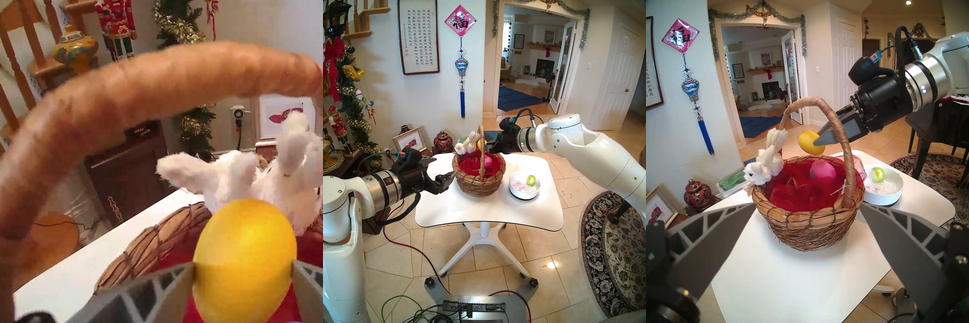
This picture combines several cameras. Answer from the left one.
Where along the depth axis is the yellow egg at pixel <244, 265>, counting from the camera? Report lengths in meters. 0.111 m
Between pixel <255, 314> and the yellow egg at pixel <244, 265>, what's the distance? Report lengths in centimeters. 2.2 cm
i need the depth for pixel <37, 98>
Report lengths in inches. 52.5 in
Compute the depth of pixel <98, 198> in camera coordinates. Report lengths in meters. 1.179 m
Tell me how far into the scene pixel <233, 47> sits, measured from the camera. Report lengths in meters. 0.081 m
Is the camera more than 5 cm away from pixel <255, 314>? Yes
